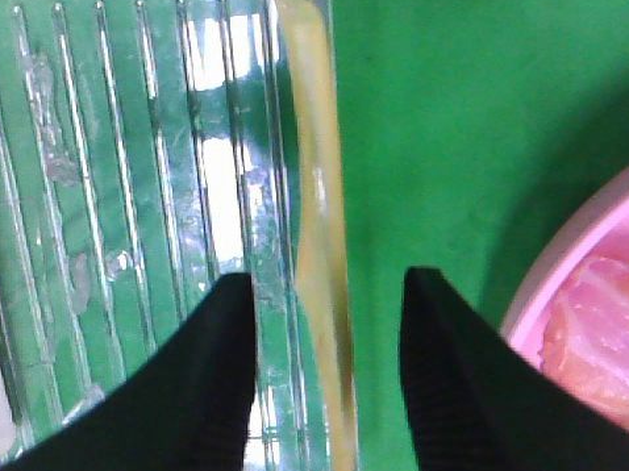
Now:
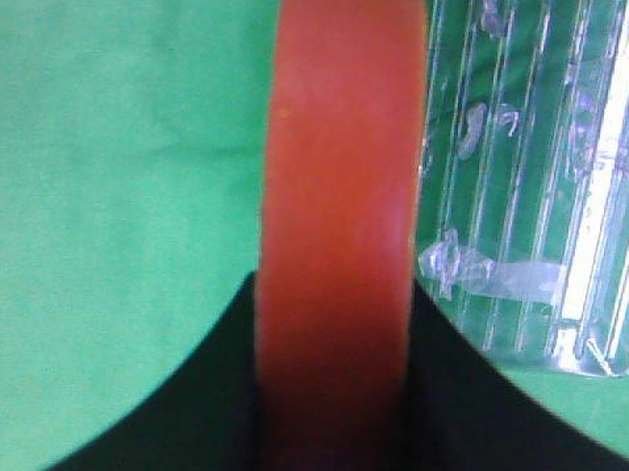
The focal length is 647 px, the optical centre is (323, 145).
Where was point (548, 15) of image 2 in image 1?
[122, 154]
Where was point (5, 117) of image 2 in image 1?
out of view
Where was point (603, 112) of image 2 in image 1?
[216, 245]
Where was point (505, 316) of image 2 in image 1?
hidden
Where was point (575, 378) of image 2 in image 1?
out of view
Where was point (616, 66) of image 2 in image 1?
[214, 196]
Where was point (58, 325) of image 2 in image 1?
out of view
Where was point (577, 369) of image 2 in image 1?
out of view
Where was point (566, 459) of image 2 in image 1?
on the gripper
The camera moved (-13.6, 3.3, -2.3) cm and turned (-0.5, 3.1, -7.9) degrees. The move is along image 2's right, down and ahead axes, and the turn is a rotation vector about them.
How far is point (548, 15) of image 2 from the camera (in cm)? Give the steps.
Same point in image 1: (122, 154)
Lens distortion: small
Without the rotation = (122, 154) rotated by (0.5, -3.1, 7.9) degrees = (84, 118)
Shift in x = 84 − 548 = -464 px
Pixels from centre = 84 − 323 = -239 px
Depth = (focal length × move right − pixels from centre × move ahead) / shift = (647 × (-13.6) − (-239) × (-2.3)) / (-464) = (-8799.2 − 549.7) / (-464) = -9348.9 / (-464) = 20.1 cm
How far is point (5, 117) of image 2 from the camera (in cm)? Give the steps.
Same point in image 1: out of view, so can't triangulate
Depth ≈ 21.5 cm
